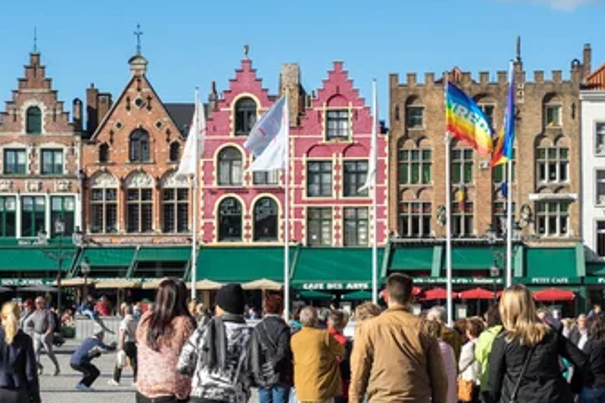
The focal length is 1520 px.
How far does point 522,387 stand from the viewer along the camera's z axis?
9.53 meters

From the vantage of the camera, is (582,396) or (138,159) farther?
(138,159)

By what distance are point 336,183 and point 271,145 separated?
72.6ft

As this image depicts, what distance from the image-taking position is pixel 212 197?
60098 mm

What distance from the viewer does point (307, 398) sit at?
14.3m

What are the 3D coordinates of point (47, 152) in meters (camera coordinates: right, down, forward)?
(-10.29, -1.97, 60.97)

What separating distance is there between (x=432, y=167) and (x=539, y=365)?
51053 mm

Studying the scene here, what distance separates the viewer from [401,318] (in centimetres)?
964

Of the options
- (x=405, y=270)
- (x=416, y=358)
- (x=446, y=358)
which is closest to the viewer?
(x=416, y=358)

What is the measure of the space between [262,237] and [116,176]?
640 cm

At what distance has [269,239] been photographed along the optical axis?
59819 mm

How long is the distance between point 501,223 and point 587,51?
26.8 ft

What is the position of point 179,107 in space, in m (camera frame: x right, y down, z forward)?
(-5.25, -4.02, 64.82)

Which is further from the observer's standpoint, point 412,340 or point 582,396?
point 582,396

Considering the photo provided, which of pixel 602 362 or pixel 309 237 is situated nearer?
pixel 602 362

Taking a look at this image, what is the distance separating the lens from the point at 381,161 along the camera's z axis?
60763mm

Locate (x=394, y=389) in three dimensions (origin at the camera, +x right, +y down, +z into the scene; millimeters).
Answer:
(573, 1169, 9426)

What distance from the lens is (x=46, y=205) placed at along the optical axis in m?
60.5

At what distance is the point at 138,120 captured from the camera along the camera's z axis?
6071 centimetres

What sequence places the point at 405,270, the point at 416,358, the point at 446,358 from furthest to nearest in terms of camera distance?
1. the point at 405,270
2. the point at 446,358
3. the point at 416,358

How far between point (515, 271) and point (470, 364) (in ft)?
142

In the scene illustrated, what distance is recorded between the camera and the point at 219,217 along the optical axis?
2363 inches

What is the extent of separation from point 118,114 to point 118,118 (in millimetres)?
145
